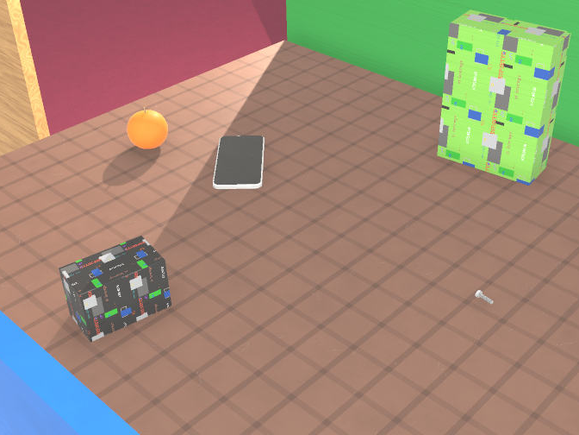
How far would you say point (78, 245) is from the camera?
1096 mm

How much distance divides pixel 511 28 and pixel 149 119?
0.58m

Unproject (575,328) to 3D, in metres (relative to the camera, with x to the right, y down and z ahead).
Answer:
(0.344, 0.133, 0.932)

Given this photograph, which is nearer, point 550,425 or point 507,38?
point 550,425

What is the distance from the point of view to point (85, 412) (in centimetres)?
39.8

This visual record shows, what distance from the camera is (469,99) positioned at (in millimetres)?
1185

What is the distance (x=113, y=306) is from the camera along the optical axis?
3.054 feet

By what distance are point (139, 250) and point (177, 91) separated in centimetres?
60.2

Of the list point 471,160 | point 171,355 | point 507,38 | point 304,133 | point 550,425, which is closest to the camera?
point 550,425

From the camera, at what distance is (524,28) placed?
44.05 inches

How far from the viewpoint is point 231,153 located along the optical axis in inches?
50.35

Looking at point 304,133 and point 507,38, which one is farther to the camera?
point 304,133

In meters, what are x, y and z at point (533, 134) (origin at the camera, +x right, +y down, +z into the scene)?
(0.360, -0.123, 1.145)

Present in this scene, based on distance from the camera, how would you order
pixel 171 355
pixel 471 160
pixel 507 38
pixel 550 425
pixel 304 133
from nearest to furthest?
pixel 550 425 → pixel 171 355 → pixel 507 38 → pixel 471 160 → pixel 304 133

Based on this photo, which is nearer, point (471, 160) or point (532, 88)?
point (532, 88)

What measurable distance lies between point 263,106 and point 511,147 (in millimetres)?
469

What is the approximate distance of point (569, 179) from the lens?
1206 millimetres

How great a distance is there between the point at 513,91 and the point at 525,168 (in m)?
0.12

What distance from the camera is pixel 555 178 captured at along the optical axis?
3.966 ft

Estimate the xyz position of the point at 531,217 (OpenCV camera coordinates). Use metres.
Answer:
(0.349, 0.001, 1.123)

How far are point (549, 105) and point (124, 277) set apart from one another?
655 millimetres

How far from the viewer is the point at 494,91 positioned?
1152mm

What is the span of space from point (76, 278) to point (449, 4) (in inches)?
32.55
